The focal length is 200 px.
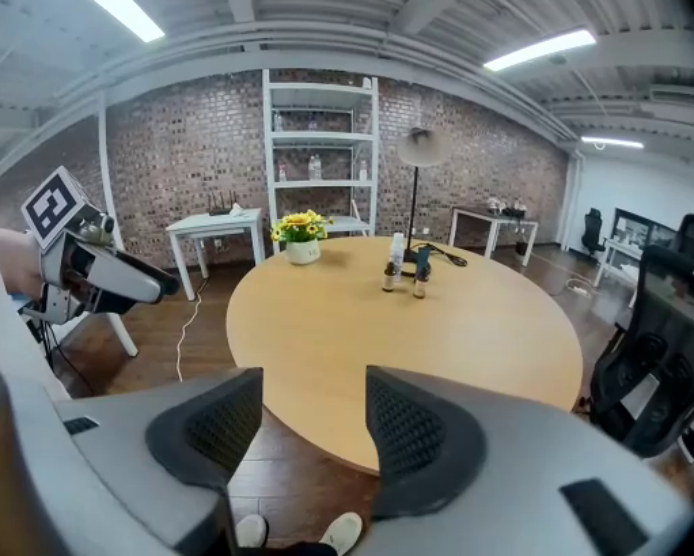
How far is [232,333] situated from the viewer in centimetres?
37.9

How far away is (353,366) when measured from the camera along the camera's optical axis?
1.095 ft

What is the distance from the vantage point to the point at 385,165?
2426 millimetres

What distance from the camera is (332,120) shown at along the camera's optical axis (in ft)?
6.615

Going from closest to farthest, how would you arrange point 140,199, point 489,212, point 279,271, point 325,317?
point 325,317
point 279,271
point 140,199
point 489,212

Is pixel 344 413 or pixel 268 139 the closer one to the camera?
pixel 344 413

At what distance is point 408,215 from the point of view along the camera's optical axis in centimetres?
280.6

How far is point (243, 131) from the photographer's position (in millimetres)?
1807

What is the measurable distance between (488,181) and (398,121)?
1894 mm

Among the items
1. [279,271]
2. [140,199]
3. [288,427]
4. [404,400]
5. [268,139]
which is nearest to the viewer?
[404,400]

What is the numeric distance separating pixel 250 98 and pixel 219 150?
701 millimetres

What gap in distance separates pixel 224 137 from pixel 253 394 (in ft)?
8.818

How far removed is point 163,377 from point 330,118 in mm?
2912

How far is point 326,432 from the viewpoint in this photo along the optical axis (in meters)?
0.229

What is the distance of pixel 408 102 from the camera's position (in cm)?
214.0

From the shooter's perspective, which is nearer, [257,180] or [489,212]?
[257,180]

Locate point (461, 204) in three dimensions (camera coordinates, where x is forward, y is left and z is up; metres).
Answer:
(2.983, -1.829, 1.131)

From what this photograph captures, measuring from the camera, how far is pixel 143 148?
1.460 meters

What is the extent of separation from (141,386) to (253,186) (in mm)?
2202

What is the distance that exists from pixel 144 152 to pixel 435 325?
126.11 inches

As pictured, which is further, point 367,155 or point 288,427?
point 367,155

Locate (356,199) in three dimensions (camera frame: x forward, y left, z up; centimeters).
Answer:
(251.0, -13.5, 99.9)

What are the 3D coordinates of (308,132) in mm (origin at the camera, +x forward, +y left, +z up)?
(1483, 293, 1231)
